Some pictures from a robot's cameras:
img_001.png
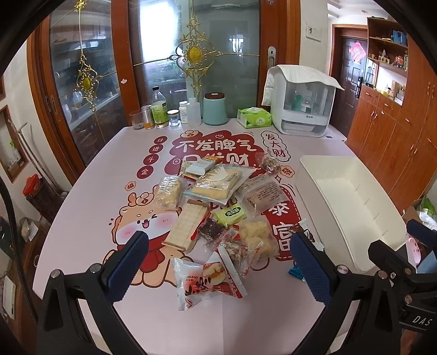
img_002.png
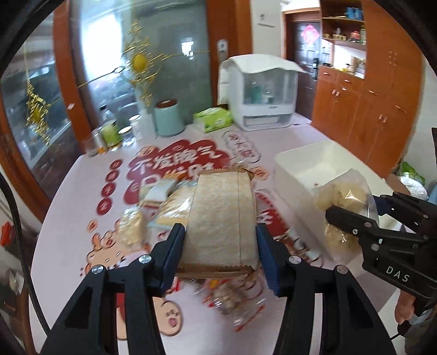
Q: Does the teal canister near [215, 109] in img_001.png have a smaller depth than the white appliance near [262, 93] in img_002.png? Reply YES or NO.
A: NO
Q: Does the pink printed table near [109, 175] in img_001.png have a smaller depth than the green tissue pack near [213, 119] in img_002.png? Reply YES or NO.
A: YES
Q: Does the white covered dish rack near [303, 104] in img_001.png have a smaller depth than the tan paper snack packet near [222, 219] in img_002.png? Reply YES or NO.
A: NO
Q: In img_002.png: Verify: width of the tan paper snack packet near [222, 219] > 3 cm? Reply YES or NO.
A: YES
